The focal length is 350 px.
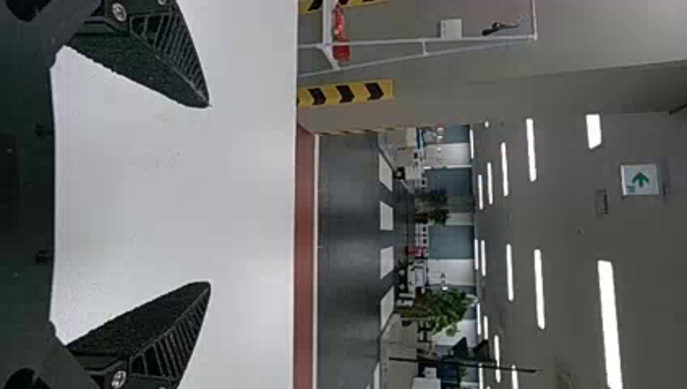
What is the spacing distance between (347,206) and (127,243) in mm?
4043

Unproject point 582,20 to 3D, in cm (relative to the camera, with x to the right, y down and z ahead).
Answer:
(131.0, -96.8, 195.2)

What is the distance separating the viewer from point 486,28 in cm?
209.5

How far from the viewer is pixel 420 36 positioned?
2.200m

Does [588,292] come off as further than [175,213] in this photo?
Yes

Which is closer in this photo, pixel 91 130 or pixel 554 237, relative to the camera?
pixel 91 130

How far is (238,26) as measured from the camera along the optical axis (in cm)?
45.1

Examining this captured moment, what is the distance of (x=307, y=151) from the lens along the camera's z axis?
2.986 meters

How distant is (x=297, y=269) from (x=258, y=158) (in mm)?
2303

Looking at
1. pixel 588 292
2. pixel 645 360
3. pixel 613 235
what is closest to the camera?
pixel 645 360

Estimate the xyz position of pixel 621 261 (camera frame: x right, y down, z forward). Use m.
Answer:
(2.531, 0.639, 3.235)

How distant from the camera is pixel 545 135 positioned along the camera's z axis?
5.374 m

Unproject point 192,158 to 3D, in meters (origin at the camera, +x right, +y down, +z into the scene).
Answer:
(-0.160, -0.036, 0.358)

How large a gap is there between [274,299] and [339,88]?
1938 mm

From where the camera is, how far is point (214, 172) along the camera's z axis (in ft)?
1.292

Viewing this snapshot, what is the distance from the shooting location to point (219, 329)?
39.3 centimetres

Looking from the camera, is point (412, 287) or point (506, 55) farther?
point (412, 287)

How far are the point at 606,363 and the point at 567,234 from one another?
1.632m

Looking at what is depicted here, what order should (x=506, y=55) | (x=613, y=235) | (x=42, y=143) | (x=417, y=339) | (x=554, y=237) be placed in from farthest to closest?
(x=417, y=339), (x=554, y=237), (x=613, y=235), (x=506, y=55), (x=42, y=143)

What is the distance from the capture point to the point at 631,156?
3025 mm

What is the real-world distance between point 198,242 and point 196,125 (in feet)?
0.400

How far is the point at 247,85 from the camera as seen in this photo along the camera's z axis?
18.40 inches

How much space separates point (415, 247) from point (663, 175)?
7.140 metres
